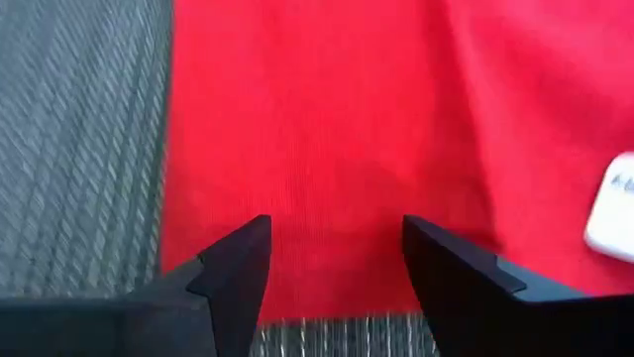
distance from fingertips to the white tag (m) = 0.095
